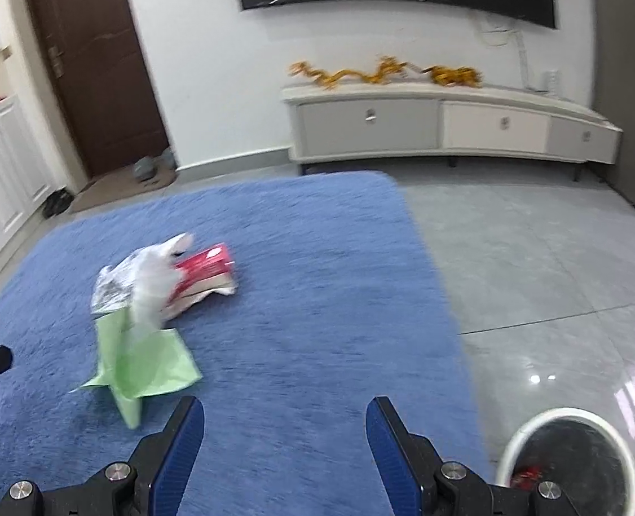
### Who's farther from the camera here, the spot at pixel <265, 100> or the spot at pixel <236, 20>?
the spot at pixel <265, 100>

### Depth reading at the spot at pixel <320, 32>?
1.34 metres

### Give the depth of the spot at pixel <342, 480> relative to the camera.
0.16 metres

### Along the viewing direction, how far away is the spot at pixel <475, 145>?
1.43 metres

